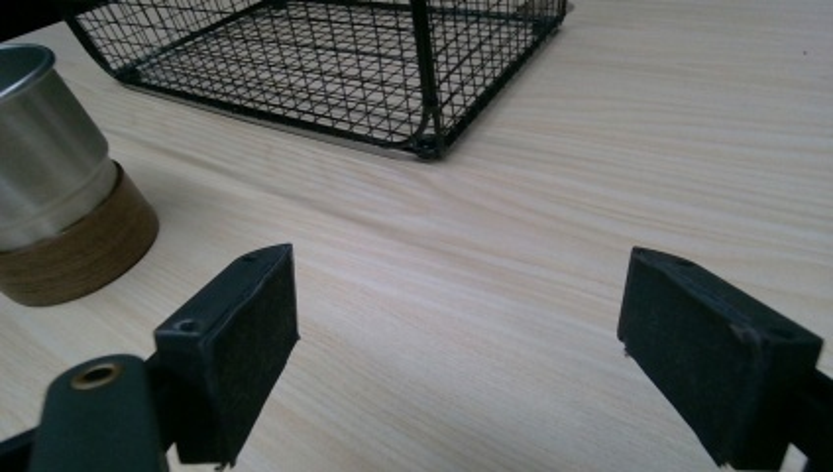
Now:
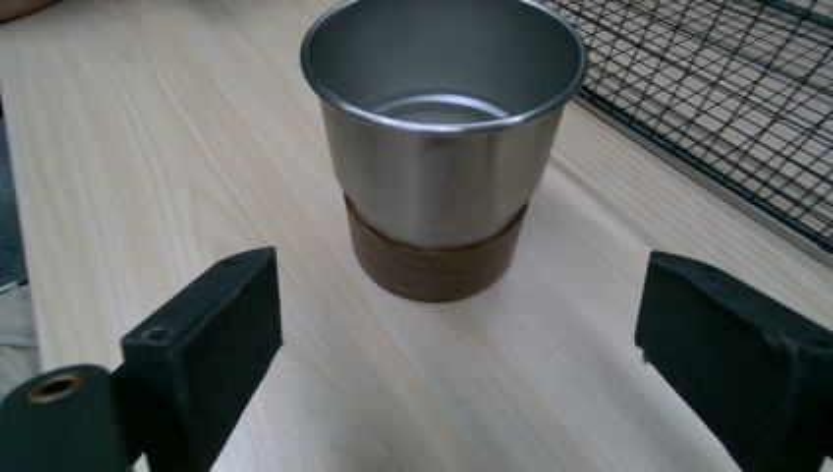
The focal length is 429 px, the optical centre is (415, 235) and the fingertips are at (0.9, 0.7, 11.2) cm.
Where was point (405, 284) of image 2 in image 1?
[34, 291]
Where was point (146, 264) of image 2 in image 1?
out of view
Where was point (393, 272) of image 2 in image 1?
[13, 284]
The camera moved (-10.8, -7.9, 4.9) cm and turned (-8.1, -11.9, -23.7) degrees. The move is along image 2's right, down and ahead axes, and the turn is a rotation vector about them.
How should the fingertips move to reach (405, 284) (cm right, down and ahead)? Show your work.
In image 1: (34, 291)
Lens distortion: small
With the camera's turn undone = (34, 291) rotated by (8.1, 11.9, 23.7) degrees = (184, 107)
Disparity in x = 184 - 405 = -221 px
Pixels from centre = 184 - 415 = -231 px
Depth = (focal length * move right - pixels from centre * move ahead) / disparity = (429 * (-10.8) - (-231) * 4.9) / (-221) = (-4633.2 - (-1131.9)) / (-221) = -3501.3 / (-221) = 15.8 cm
Right of the camera = (x - centre x) * depth / focal length = (405 - 415) * 15.8 / 429 = -0.4 cm
Down from the camera = (y - centre y) * depth / focal length = (284 - 235) * 15.8 / 429 = 1.8 cm
From the fingertips = (right, down, depth) - fingertips = (-0.4, 1.8, 15.8) - (0.9, 0.7, 11.2) = (-1.3, 1.1, 4.6) cm
If I closed now, would that point be between the fingertips? no
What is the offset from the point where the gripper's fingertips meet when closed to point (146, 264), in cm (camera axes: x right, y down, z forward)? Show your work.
In image 1: out of view, so can't triangulate
Depth by eye ≈ 17.4 cm
Right of the camera = (x - centre x) * depth / focal length = (146 - 415) * 17.4 / 429 = -10.9 cm
Down from the camera = (y - centre y) * depth / focal length = (264 - 235) * 17.4 / 429 = 1.2 cm
From the fingertips = (right, down, depth) - fingertips = (-10.9, 1.2, 17.4) - (0.9, 0.7, 11.2) = (-11.8, 0.5, 6.2) cm
If I closed now, would that point be between the fingertips? no
